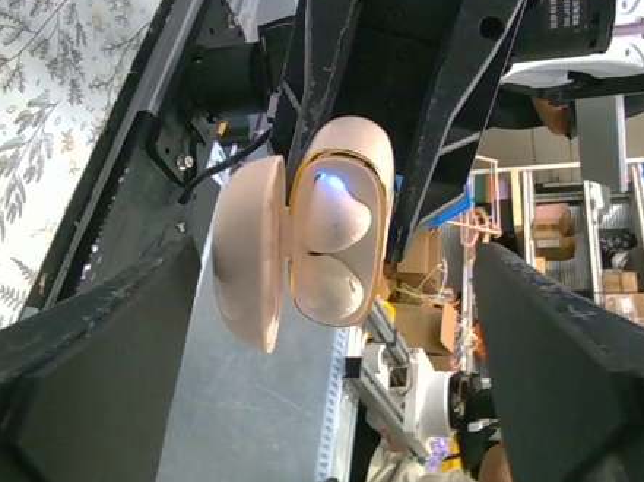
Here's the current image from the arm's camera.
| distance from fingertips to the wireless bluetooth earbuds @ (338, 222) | 1 cm. |
